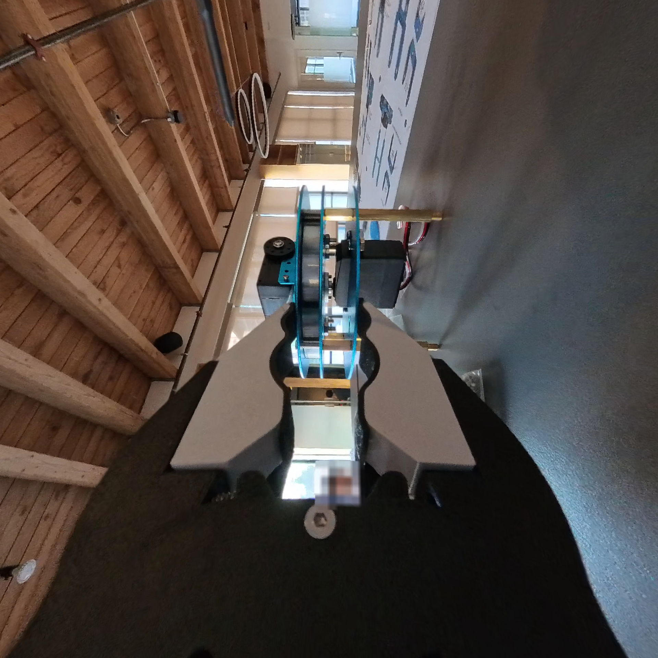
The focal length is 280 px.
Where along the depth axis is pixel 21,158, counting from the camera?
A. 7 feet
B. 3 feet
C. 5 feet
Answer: A. 7 feet
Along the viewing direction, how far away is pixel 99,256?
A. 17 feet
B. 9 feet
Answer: B. 9 feet
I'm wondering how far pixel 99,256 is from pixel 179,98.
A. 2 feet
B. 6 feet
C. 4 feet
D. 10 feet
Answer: D. 10 feet
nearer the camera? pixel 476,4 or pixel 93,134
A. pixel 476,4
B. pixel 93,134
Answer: A. pixel 476,4
